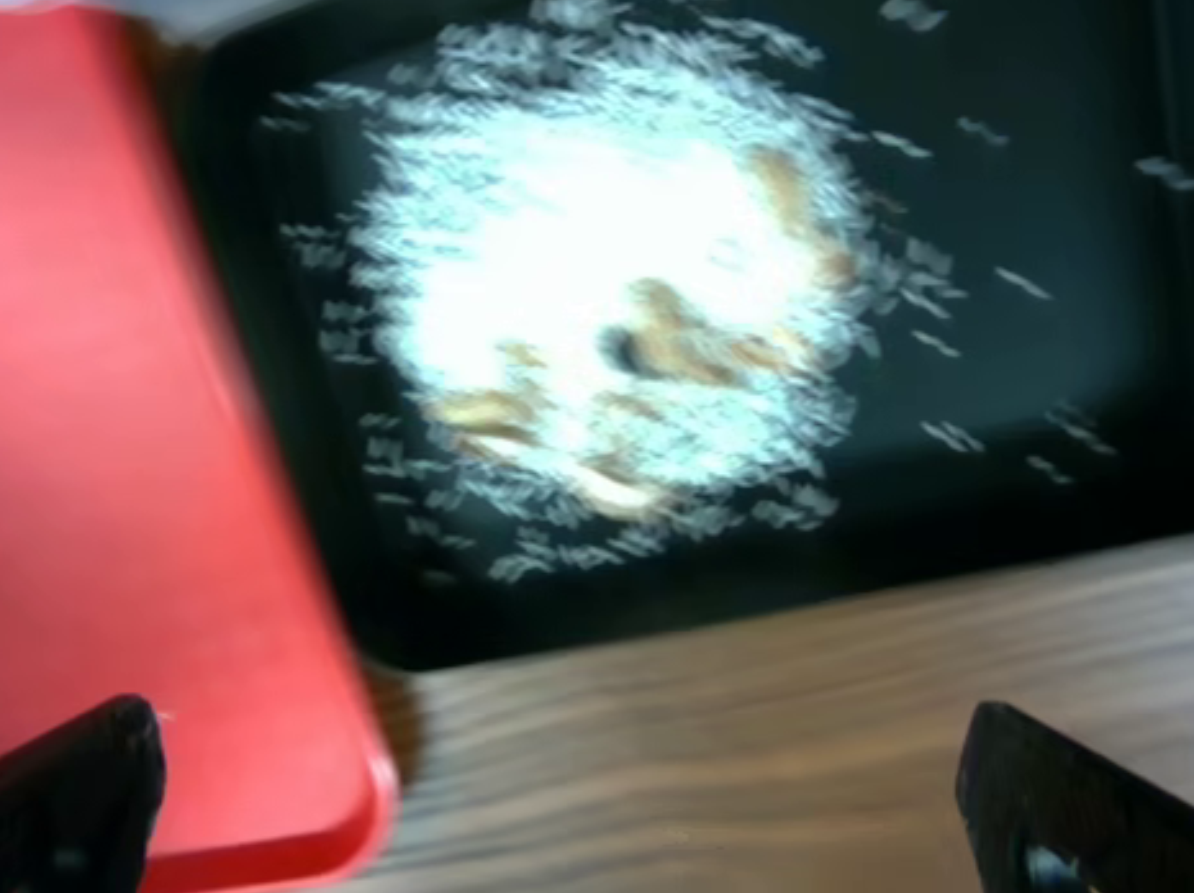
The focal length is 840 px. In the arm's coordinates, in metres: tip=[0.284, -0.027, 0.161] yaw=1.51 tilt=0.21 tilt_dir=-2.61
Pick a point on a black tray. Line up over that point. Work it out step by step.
Black tray: at (1123, 68)
Going straight down, the gripper lands at: (625, 412)
Offset right in the picture ≈ 0.126 m
Offset up in the picture ≈ 0.096 m
Picture right, in the arm's axes = (cos(yaw), sin(yaw)) = (cos(1.51), sin(1.51)) = (0.061, 0.998)
Picture up, in the arm's axes = (-sin(yaw), cos(yaw)) = (-0.998, 0.061)
Move = offset right × picture right + offset up × picture up = 0.126 × (0.061, 0.998) + 0.096 × (-0.998, 0.061) = (-0.088, 0.132) m
Target = tip + move = (0.284, -0.027) + (-0.088, 0.132) = (0.196, 0.105) m
Distance to move = √((-0.088)² + 0.132²) = 0.159 m
Lined up to begin with (within 0.02 m)? 0.159 ≥ 0.02, so no
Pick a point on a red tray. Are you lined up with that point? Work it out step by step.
Red tray: at (29, 547)
Going straight down, the gripper lands at: (625, 412)
Offset right in the picture ≈ -0.219 m
Offset up in the picture ≈ -0.061 m
Picture right, in the arm's axes = (cos(yaw), sin(yaw)) = (cos(1.51), sin(1.51)) = (0.061, 0.998)
Picture up, in the arm's axes = (-sin(yaw), cos(yaw)) = (-0.998, 0.061)
Move = offset right × picture right + offset up × picture up = -0.219 × (0.061, 0.998) + (-0.061) × (-0.998, 0.061) = (0.048, -0.222) m
Target = tip + move = (0.284, -0.027) + (0.048, -0.222) = (0.332, -0.249) m
Distance to move = √(0.048² + (-0.222)²) = 0.227 m
Lined up (within 0.02 m)? 0.227 ≥ 0.02, so no
